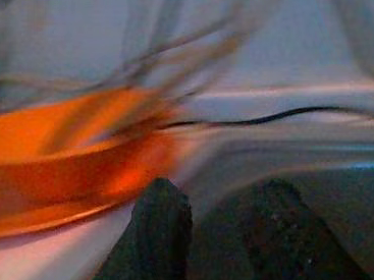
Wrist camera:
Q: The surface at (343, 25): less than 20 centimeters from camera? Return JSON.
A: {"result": false}
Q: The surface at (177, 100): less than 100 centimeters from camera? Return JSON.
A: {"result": true}
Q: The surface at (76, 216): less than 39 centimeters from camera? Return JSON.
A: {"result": true}
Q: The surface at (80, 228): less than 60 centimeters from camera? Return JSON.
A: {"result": true}
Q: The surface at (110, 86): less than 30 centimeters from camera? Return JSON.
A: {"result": false}
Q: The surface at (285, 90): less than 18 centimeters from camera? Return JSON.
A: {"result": false}
